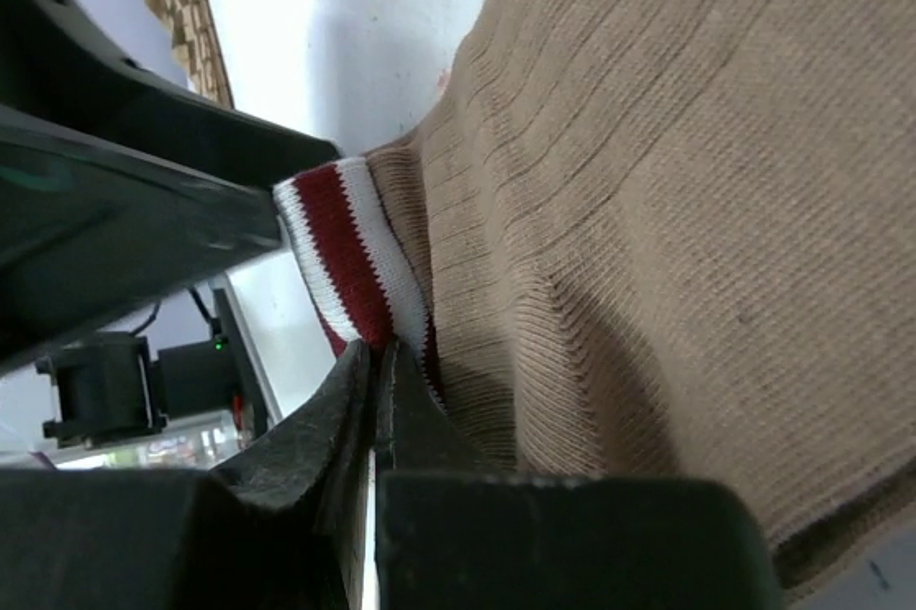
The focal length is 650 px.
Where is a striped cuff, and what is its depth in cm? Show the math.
Pixel: (364, 287)
Edge pixels: (314, 306), (411, 269)
Size in pixels = √((411 − 314)² + (306 − 269)²) = 104 px
Actual size ≈ 2.3 cm
Depth = focal length × actual size ÷ size in pixels = 650 × 2.3 ÷ 104 = 14.4 cm
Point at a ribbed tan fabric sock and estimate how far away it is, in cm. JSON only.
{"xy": [651, 195], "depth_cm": 8.0}
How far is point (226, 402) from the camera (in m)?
0.533
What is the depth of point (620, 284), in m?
0.086
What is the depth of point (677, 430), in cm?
7.9
